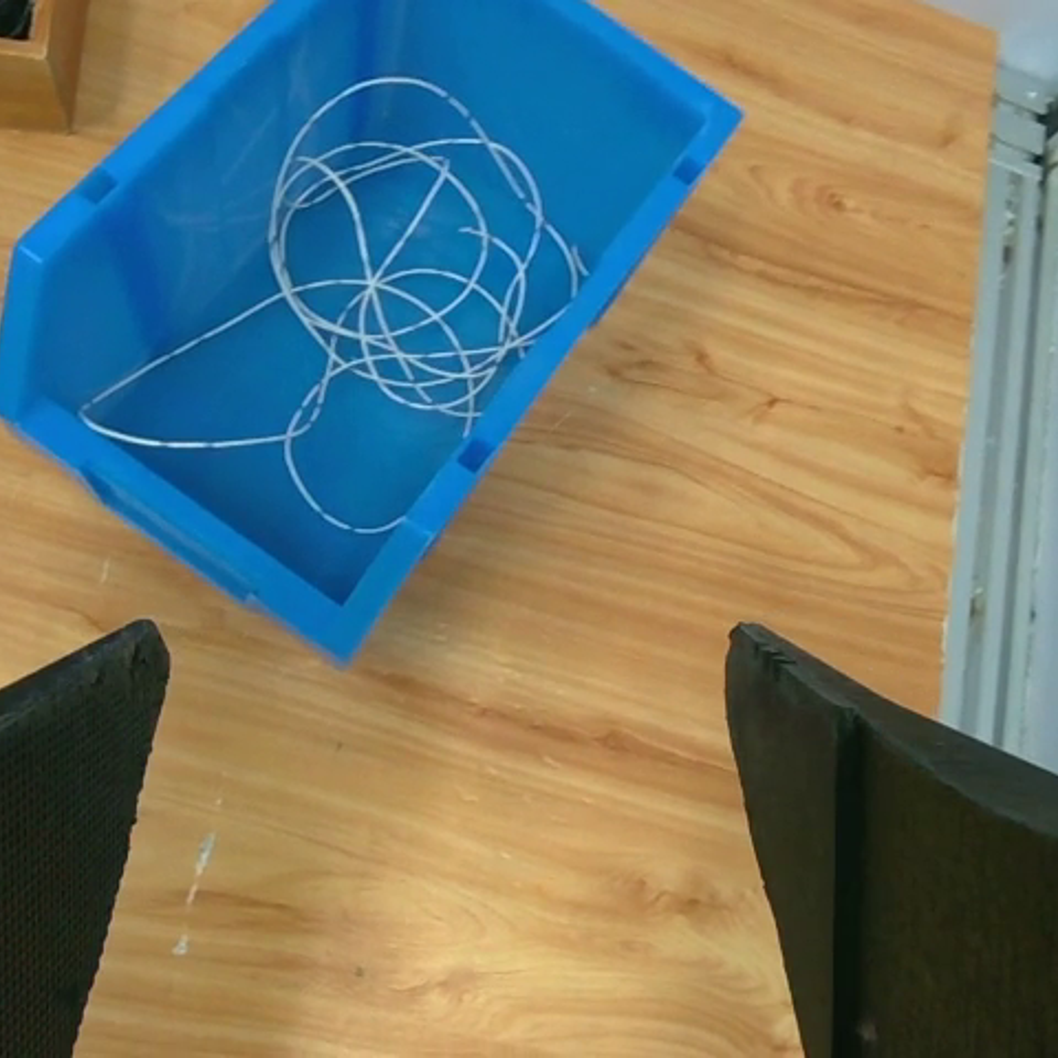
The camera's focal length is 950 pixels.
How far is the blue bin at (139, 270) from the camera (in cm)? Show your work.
Physical size ≈ 15.0 cm
Opposite edges: (154, 112), (539, 393)
Size in pixels = √((539 - 154)² + (393 - 112)²) = 477 px
Distance from the camera = focal length × physical size / size in pixels = 950 × 15.0 / 477 = 29.9 cm
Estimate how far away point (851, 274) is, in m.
0.477
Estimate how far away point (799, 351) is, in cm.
45.8
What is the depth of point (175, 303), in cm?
37.2
